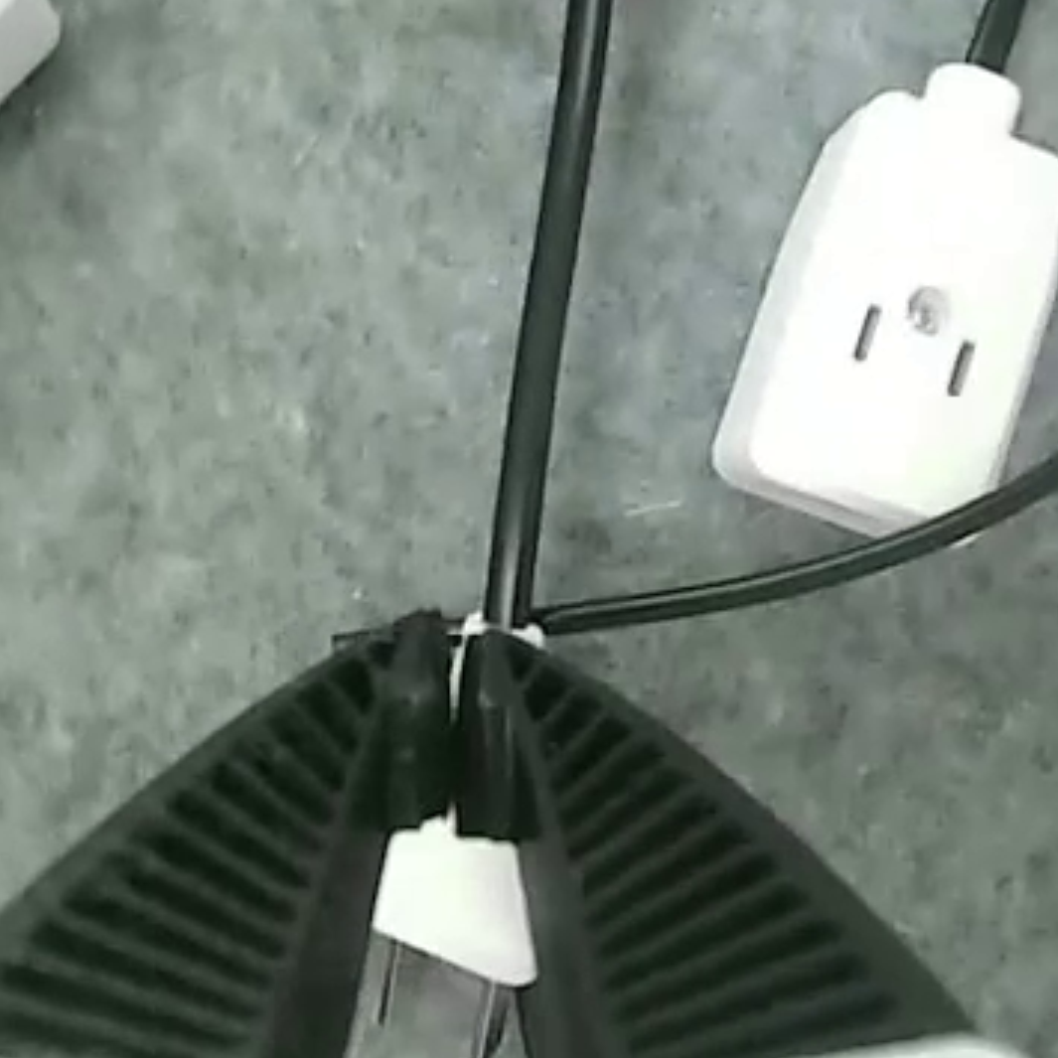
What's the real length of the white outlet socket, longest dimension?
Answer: Estimated 56mm.
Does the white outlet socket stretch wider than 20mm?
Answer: Yes
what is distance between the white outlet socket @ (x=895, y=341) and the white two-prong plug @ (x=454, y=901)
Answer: Around 78mm, point to point.
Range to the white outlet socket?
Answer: Roughly 155mm.
